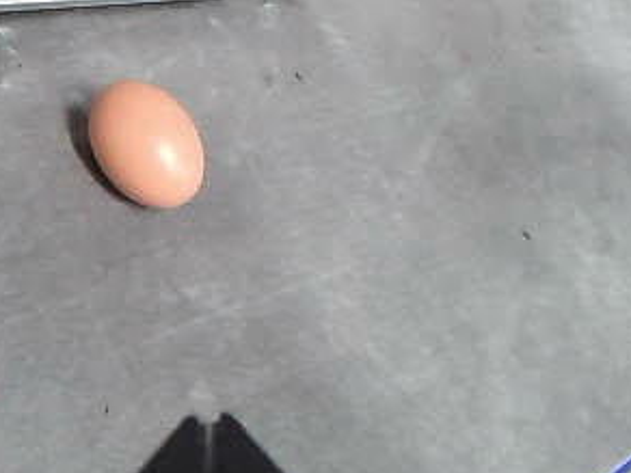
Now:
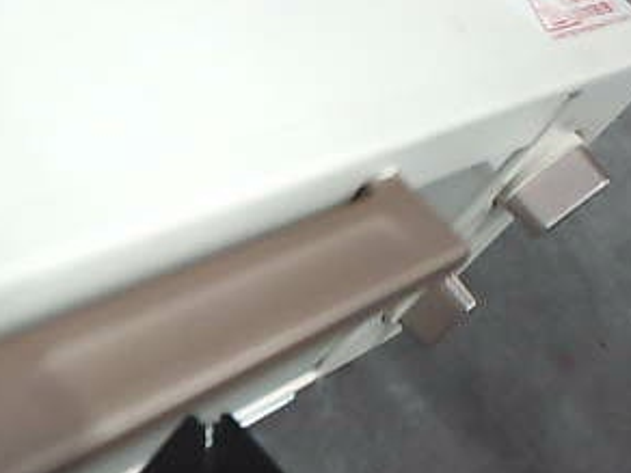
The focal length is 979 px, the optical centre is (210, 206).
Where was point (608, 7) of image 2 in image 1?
out of view
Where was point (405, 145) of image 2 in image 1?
out of view
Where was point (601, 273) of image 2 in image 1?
[511, 13]
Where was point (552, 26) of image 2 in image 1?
out of view
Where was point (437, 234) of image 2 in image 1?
out of view
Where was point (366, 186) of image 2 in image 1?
out of view
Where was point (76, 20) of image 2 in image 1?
out of view
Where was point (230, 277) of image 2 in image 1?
out of view
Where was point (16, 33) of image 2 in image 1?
out of view
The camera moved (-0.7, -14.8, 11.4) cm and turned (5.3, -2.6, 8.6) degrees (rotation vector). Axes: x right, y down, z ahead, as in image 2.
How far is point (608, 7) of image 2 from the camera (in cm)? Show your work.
In image 1: out of view, so can't triangulate
Depth ~ 32.7 cm
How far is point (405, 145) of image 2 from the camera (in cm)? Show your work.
In image 1: out of view, so can't triangulate
Depth ~ 23.2 cm
